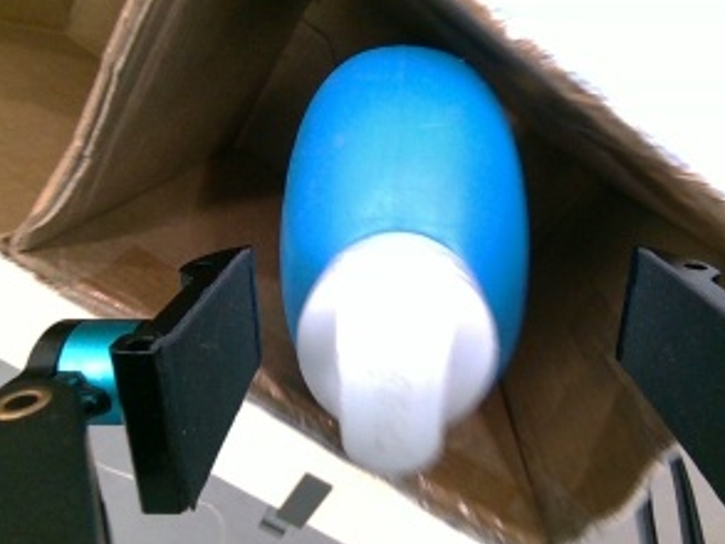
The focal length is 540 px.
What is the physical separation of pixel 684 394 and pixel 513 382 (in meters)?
0.133

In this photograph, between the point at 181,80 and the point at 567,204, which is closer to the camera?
the point at 181,80

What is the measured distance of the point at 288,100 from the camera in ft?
0.848

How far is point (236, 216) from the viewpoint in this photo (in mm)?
210

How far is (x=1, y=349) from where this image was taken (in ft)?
1.107

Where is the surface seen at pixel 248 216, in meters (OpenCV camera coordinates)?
(-0.045, -0.022, 0.216)

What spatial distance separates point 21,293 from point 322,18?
238 mm

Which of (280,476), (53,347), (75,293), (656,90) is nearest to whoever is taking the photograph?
(53,347)

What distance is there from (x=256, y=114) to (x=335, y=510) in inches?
10.96

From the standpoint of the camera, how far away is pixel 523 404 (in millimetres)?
201

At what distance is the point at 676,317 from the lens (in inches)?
3.47

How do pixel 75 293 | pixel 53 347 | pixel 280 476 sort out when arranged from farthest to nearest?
pixel 280 476
pixel 75 293
pixel 53 347

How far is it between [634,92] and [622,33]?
28 millimetres

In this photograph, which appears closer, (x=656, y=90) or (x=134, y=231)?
(x=134, y=231)

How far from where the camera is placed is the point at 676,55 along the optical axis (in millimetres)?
243

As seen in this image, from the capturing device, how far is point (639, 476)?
13.5 cm

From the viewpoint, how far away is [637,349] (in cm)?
10.5

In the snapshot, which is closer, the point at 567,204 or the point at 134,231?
the point at 134,231

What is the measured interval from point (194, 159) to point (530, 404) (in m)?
0.160

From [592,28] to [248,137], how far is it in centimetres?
17.2

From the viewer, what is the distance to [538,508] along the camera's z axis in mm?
165

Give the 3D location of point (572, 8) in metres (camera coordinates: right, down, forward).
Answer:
(0.098, -0.122, 0.241)

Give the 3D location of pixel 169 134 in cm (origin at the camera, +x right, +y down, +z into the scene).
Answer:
(-6.0, -4.3, 16.9)
